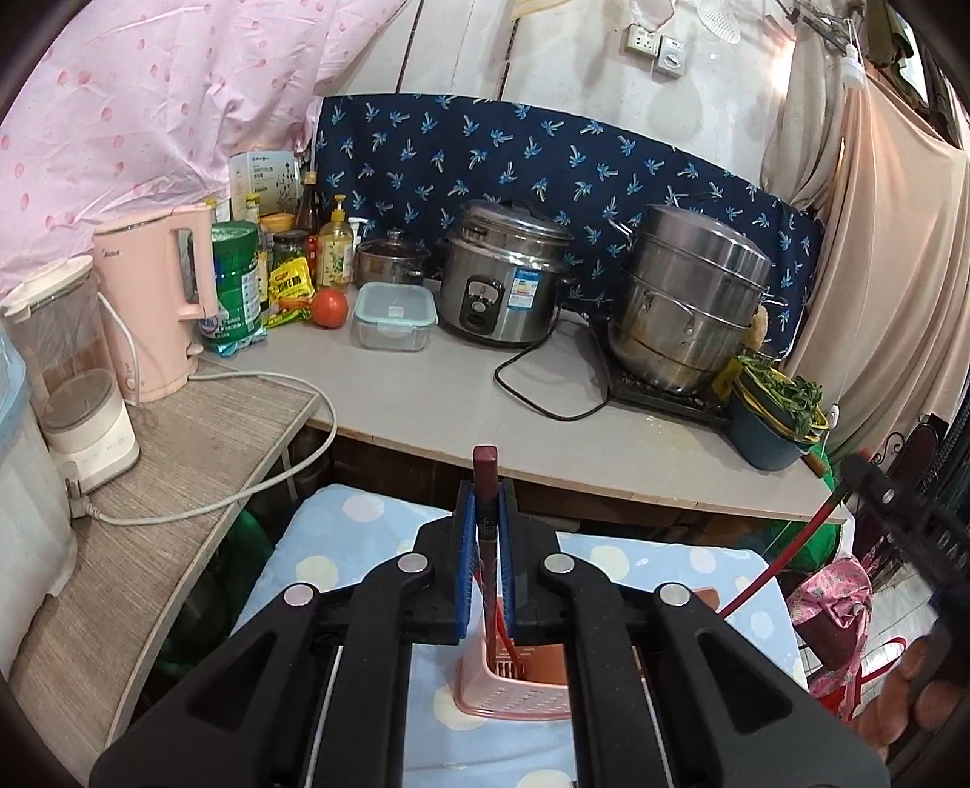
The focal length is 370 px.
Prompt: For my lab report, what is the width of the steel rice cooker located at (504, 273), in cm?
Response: It measures about 24.2 cm.

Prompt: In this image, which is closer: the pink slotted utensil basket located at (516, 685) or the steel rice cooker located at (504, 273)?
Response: Pretty sure it's the pink slotted utensil basket.

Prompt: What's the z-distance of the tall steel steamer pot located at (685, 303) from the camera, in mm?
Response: 537 mm or so.

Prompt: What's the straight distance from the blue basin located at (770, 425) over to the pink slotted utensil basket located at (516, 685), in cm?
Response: Just about 62.0 cm.

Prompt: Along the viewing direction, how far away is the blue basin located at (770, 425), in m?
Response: Roughly 0.525 m from the viewpoint.

